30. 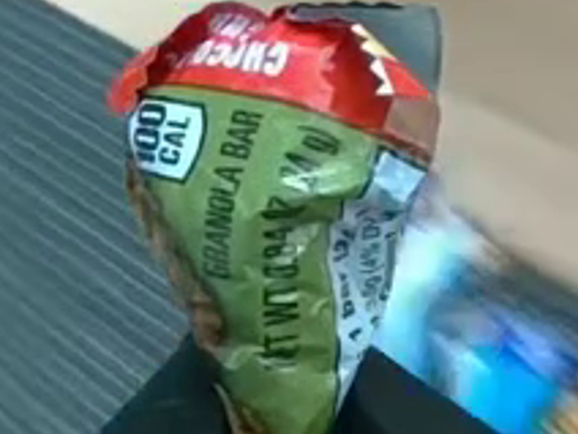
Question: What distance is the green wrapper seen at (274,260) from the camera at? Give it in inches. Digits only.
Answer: 3.1

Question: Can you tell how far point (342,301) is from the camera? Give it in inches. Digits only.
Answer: 3.2

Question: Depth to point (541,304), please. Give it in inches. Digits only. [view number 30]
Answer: 10.8

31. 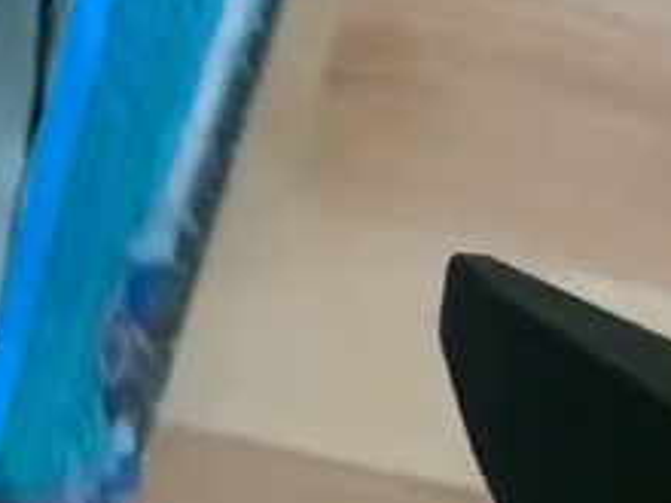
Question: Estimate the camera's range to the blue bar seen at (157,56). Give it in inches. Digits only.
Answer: 5.2

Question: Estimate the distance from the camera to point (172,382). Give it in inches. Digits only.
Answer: 6.8

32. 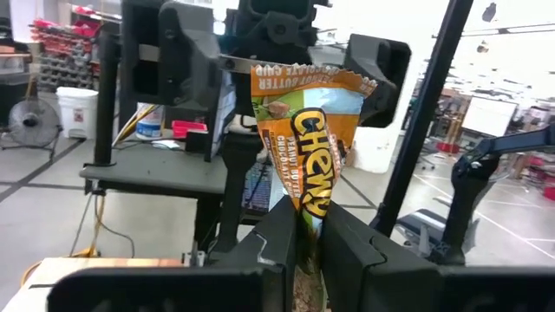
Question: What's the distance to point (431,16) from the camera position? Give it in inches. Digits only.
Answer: 139.0

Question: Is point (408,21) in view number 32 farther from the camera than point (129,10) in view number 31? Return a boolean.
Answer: True

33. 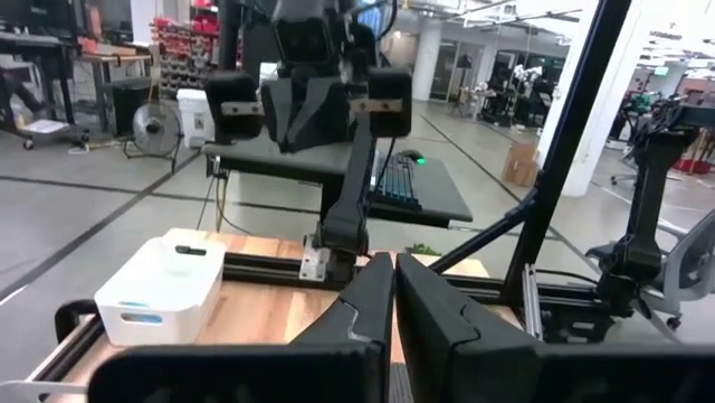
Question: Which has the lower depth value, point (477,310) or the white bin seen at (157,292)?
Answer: point (477,310)

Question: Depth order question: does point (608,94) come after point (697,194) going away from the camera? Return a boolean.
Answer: False

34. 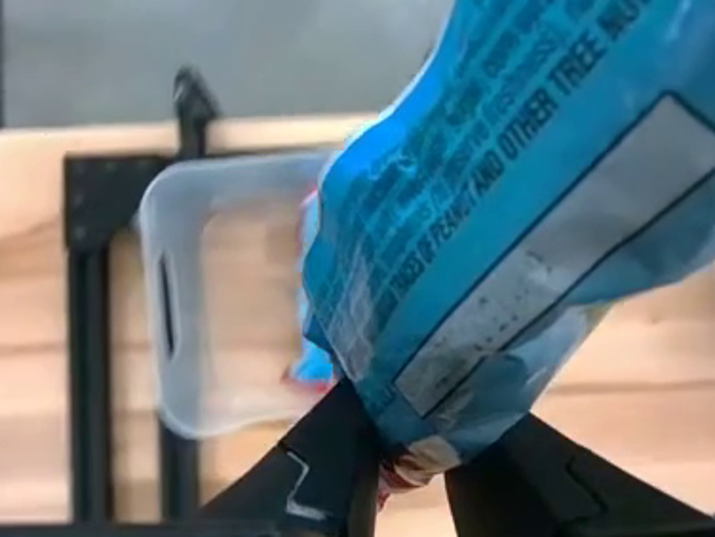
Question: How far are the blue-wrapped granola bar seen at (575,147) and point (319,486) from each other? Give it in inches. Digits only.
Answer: 1.6

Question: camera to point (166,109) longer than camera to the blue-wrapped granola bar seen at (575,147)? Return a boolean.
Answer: True

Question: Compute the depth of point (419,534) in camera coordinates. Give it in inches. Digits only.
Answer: 15.0

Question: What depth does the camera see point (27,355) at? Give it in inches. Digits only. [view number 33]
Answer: 56.7

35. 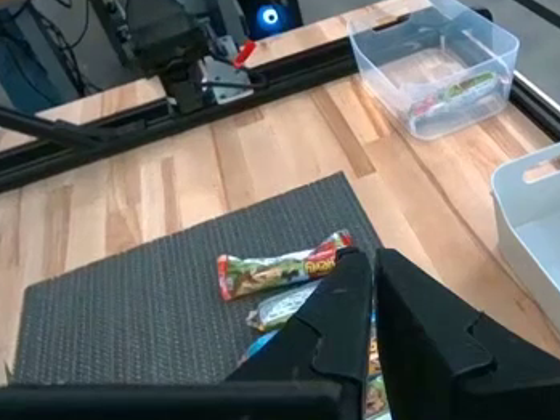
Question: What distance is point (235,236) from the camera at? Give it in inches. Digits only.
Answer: 21.8

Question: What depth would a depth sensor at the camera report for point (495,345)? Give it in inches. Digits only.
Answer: 2.6

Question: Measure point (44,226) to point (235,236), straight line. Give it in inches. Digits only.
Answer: 9.8

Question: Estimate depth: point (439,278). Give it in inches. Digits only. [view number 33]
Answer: 3.4

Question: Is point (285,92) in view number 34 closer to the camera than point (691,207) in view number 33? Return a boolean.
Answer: True

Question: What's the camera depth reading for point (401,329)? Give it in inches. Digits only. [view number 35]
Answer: 3.2

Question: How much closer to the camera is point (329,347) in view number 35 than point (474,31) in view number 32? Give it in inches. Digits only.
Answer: 167.4

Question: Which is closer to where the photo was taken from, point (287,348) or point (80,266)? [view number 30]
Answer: point (287,348)

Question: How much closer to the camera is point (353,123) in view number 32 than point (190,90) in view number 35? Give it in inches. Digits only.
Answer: 24.1

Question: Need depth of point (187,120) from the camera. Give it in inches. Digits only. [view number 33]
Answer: 149.9

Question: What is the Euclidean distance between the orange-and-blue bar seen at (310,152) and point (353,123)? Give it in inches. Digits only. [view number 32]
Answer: 0.6

